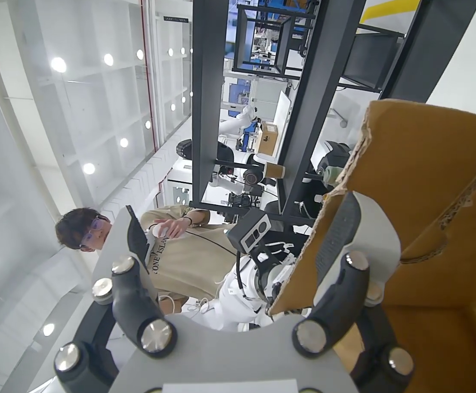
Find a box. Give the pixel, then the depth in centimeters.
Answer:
(440,199), 15.0 centimeters

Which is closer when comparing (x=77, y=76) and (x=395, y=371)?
(x=395, y=371)

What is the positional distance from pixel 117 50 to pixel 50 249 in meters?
4.52

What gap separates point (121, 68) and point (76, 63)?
1161 mm

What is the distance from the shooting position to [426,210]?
0.517ft

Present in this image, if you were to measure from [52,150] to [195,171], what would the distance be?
159.89 inches

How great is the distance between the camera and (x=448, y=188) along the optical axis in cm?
14.4

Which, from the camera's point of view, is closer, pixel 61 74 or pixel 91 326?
pixel 91 326

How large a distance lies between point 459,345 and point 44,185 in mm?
5087

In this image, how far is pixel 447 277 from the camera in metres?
0.20

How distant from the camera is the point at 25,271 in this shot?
147.48 inches

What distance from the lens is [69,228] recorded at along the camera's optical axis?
0.98 meters

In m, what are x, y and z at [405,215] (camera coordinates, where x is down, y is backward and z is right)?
(0.017, -0.164, 0.136)

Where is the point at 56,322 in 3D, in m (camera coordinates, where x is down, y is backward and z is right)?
(2.549, -4.212, -3.682)

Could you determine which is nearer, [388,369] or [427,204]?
[388,369]

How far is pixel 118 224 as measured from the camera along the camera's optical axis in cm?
10.1

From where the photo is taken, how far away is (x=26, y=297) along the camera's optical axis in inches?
140.05

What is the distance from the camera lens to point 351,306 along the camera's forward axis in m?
0.07
